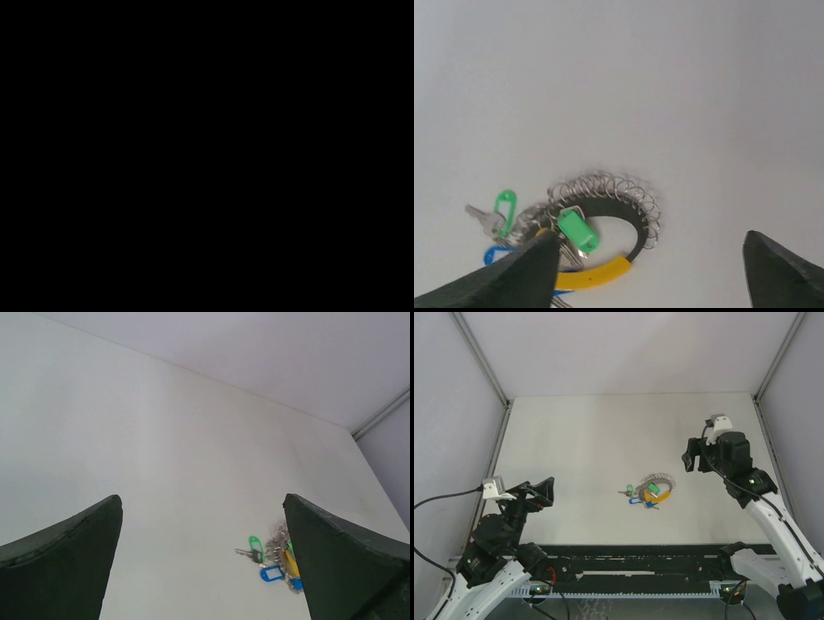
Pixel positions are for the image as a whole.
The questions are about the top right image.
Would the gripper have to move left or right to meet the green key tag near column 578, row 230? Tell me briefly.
Left for the green key tag near column 578, row 230.
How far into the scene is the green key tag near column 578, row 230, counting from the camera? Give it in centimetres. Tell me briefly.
37.3 centimeters.
